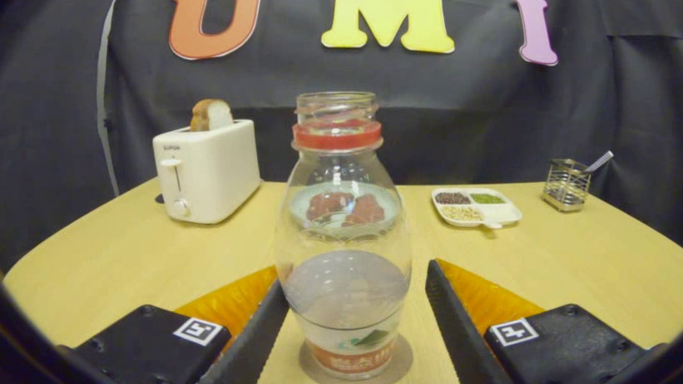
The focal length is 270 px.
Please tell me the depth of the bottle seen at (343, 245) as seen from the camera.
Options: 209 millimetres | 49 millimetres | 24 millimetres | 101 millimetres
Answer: 101 millimetres
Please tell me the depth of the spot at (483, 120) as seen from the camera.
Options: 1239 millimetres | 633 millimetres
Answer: 633 millimetres
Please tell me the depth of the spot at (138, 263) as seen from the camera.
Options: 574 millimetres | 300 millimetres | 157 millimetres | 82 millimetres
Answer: 300 millimetres
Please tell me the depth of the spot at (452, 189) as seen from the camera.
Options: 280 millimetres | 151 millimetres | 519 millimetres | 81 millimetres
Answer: 519 millimetres
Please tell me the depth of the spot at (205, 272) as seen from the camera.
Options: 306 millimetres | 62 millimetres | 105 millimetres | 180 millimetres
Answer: 306 millimetres
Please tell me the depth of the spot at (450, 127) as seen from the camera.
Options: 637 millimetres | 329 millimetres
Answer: 637 millimetres
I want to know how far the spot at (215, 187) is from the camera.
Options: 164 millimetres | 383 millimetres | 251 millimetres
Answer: 383 millimetres
